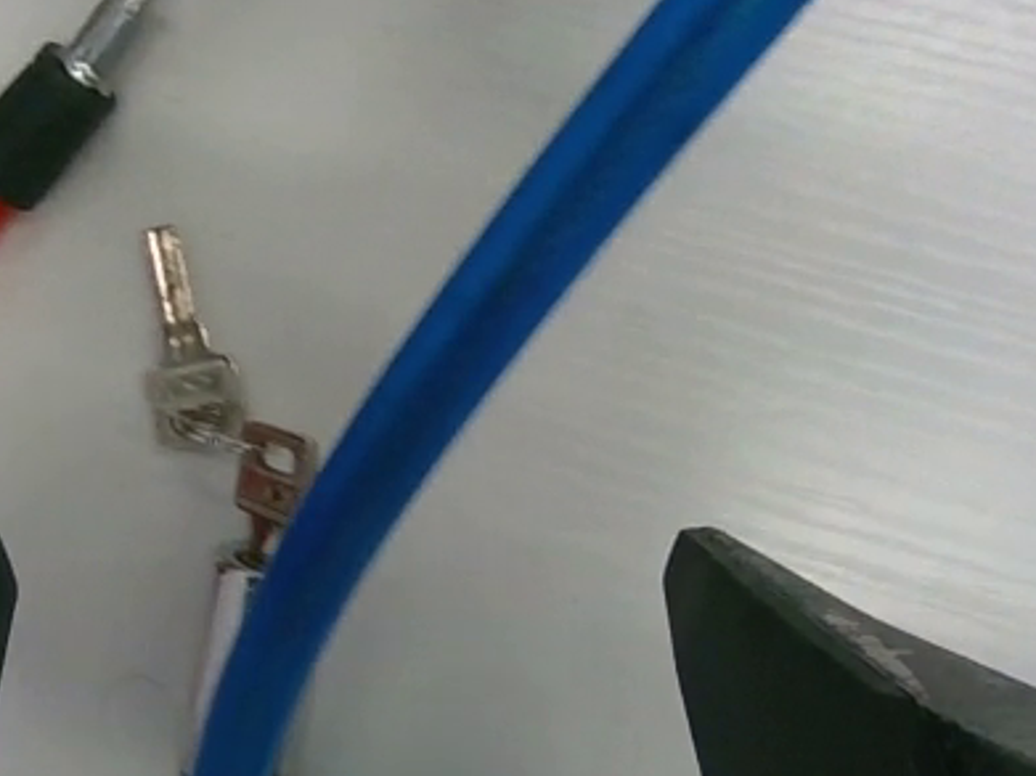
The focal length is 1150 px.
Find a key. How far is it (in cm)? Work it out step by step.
Location: (192, 382)
Edges: (152, 228), (211, 448)
Apparent size = √((211 − 152)² + (448 − 228)²) = 228 px
Physical size ≈ 4.1 cm
Distance = focal length × physical size ÷ apparent size = 1150 × 4.1 ÷ 228 = 20.7 cm
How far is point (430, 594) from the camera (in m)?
0.206
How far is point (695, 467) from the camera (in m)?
0.196
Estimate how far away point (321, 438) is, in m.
0.206
